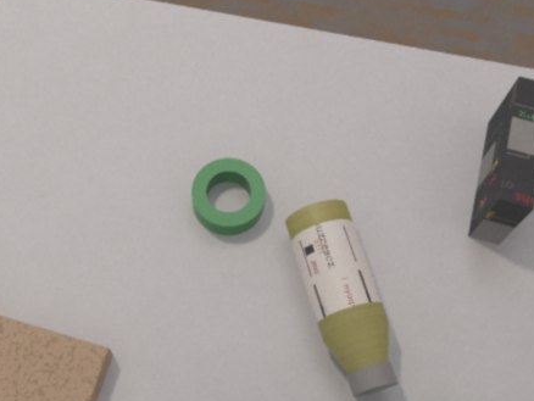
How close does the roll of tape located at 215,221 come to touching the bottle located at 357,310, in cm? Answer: 2
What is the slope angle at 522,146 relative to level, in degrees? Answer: 0
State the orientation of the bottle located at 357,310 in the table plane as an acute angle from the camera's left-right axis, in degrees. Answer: 74
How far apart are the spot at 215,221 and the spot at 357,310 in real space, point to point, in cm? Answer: 12
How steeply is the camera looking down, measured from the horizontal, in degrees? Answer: 67
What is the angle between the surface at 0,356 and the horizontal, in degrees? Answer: 0
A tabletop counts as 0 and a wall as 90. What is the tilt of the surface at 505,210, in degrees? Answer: 90
